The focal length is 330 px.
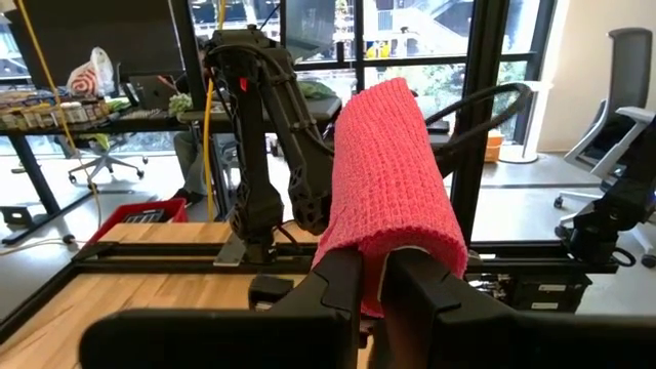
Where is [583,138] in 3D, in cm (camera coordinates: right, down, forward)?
(135.2, -26.2, 174.8)

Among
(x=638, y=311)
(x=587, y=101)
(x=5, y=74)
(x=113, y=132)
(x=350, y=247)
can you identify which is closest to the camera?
(x=350, y=247)

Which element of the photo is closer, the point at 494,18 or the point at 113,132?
the point at 494,18

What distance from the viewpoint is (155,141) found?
3.444 m

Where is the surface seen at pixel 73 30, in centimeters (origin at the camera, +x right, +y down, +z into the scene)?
(-226.8, -138.8, 287.7)

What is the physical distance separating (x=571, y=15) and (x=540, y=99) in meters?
0.637

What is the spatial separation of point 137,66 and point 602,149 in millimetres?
3524

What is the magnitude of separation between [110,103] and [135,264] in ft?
6.509

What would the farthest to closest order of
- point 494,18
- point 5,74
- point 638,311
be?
point 5,74 → point 638,311 → point 494,18

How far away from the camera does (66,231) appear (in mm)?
2407

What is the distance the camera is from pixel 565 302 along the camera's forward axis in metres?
0.597

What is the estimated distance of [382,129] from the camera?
4.62 inches

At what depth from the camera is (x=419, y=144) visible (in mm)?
114

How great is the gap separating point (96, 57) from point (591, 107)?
167.76 inches

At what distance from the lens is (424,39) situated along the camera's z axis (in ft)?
9.515

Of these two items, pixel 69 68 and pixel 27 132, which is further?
pixel 69 68

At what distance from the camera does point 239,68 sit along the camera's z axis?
1.422ft

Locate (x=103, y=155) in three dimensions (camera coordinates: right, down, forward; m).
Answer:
(-2.182, -0.312, 3.136)

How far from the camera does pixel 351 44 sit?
296.6 cm

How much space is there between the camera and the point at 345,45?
2968mm

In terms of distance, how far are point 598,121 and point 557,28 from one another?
53.14 inches

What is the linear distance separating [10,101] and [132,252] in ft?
6.704

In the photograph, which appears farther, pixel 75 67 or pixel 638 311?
pixel 75 67
